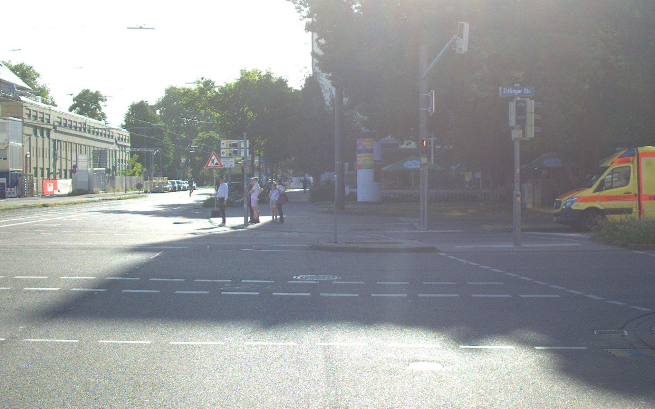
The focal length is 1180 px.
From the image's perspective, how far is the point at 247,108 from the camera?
76.6 m

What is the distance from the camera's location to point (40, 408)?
8072 millimetres

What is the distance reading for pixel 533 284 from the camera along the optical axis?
59.4ft

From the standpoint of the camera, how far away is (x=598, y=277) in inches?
752

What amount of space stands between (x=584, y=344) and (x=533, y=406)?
11.7 feet

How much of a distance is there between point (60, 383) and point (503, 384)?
3479mm

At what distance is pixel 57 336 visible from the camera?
1177 centimetres

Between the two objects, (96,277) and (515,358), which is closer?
(515,358)

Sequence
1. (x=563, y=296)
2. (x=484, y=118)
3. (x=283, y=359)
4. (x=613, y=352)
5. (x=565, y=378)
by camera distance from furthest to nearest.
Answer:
(x=484, y=118), (x=563, y=296), (x=613, y=352), (x=283, y=359), (x=565, y=378)

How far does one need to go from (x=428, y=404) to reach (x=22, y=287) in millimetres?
9679

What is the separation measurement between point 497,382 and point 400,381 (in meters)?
0.79

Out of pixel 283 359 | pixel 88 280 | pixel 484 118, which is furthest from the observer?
pixel 484 118

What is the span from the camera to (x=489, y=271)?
65.8 ft

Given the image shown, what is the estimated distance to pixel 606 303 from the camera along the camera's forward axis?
15625 millimetres

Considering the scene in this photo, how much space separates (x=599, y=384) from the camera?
952cm

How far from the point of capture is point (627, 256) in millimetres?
23006

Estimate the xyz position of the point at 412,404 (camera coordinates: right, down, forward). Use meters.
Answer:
(0.61, 1.43, 8.50)

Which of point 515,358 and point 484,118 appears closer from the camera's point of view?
point 515,358

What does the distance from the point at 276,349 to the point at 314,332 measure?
54.4 inches

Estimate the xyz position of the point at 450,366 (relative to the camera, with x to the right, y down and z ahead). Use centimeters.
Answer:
(107, 141, 1033)

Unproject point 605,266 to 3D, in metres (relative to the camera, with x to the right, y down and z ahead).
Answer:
(4.93, 1.09, 20.98)

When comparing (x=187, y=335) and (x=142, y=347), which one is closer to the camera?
(x=142, y=347)

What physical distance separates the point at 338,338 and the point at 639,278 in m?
8.46
